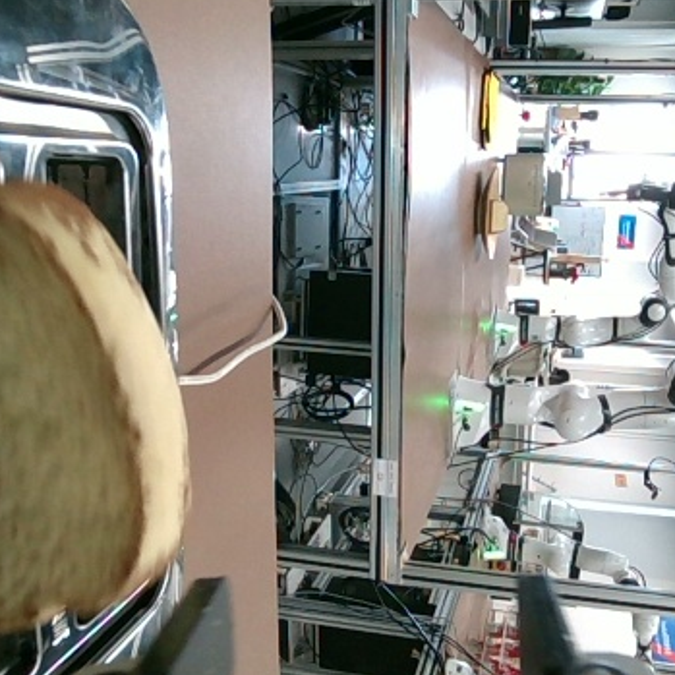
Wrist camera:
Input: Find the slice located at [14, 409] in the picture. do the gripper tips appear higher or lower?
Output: lower
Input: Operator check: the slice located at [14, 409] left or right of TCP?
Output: left
